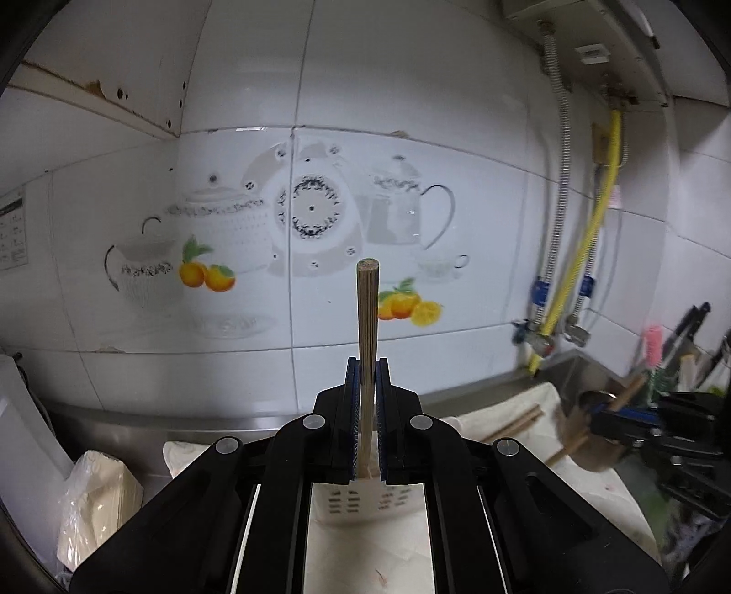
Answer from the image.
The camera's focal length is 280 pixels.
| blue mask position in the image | blue mask not visible |
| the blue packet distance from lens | blue packet not visible |
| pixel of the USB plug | USB plug not found |
